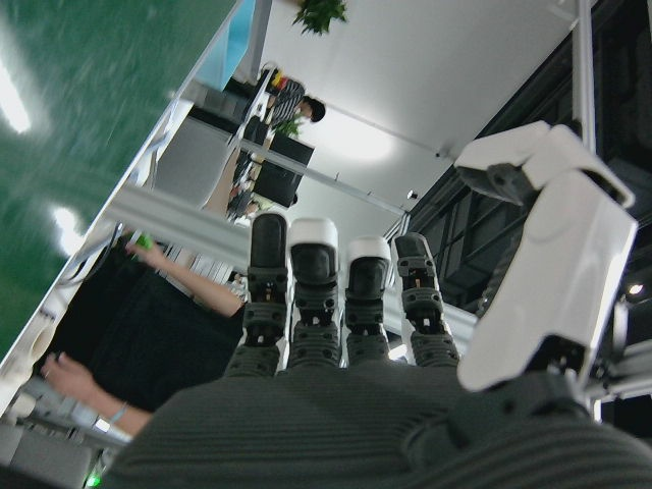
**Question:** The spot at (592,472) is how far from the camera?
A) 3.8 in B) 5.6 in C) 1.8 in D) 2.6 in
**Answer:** D) 2.6 in

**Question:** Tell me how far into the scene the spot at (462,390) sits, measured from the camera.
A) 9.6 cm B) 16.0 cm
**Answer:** A) 9.6 cm

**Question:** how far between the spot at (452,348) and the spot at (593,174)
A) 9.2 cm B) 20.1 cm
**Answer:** A) 9.2 cm

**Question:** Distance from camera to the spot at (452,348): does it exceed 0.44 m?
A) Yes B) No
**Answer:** B) No

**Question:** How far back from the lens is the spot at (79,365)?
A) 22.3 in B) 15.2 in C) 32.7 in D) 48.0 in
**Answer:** D) 48.0 in

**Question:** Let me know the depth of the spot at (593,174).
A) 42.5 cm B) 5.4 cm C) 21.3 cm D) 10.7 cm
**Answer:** D) 10.7 cm

